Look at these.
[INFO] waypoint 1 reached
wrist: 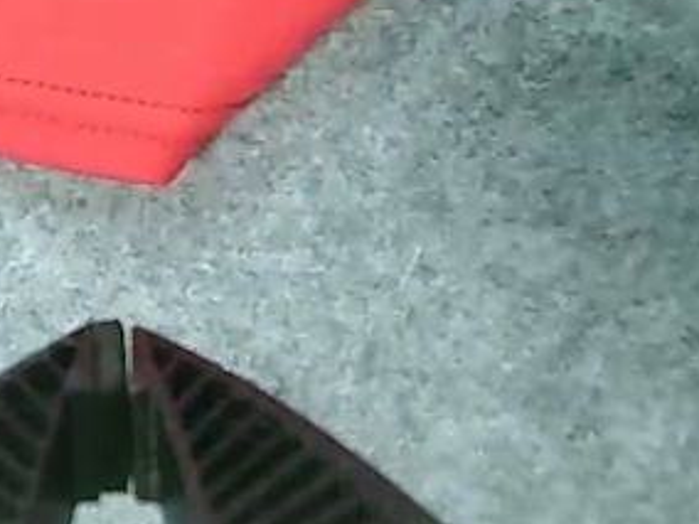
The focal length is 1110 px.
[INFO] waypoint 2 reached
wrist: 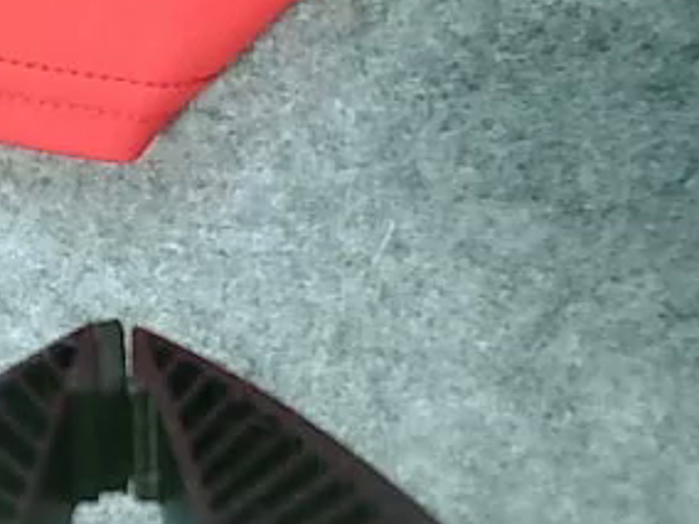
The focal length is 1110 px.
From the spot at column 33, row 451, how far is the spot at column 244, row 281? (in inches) 3.7 inches
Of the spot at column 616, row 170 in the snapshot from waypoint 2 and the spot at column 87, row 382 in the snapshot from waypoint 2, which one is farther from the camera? the spot at column 616, row 170 in the snapshot from waypoint 2
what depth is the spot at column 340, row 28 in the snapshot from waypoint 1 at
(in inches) 7.6 inches
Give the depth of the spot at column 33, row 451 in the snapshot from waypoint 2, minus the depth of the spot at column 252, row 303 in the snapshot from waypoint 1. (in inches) -3.9 inches
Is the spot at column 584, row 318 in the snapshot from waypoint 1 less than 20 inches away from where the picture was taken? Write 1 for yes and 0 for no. 1
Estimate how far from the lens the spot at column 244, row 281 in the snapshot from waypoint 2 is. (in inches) 7.8 inches
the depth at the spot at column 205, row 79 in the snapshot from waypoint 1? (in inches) 7.1 inches
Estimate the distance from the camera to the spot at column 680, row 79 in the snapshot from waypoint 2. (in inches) 7.3 inches
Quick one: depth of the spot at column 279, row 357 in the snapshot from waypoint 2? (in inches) 7.9 inches
